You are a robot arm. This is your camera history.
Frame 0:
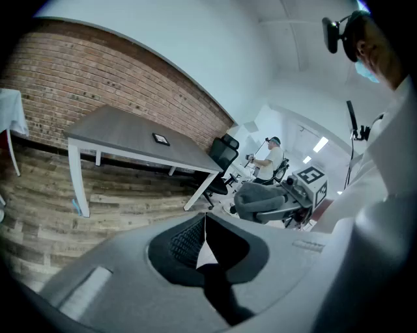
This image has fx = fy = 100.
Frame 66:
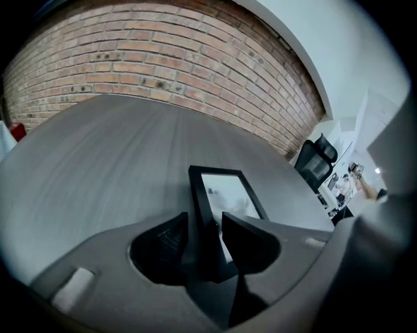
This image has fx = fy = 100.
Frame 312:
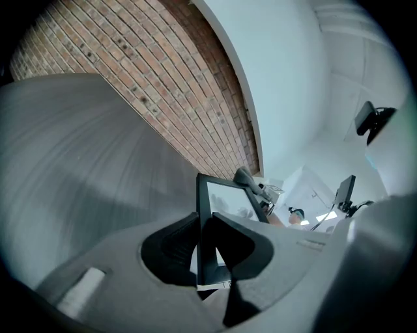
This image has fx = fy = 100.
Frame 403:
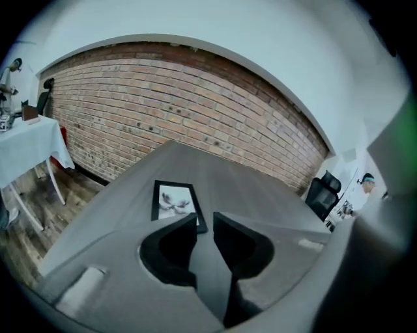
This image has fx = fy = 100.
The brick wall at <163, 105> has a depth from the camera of 0.60 metres.
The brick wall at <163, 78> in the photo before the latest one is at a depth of 0.44 metres.
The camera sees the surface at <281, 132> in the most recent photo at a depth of 0.73 metres.
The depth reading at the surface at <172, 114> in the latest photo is 0.63 metres.
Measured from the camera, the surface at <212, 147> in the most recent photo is 0.75 metres away.
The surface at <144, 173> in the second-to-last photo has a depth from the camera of 0.34 metres.
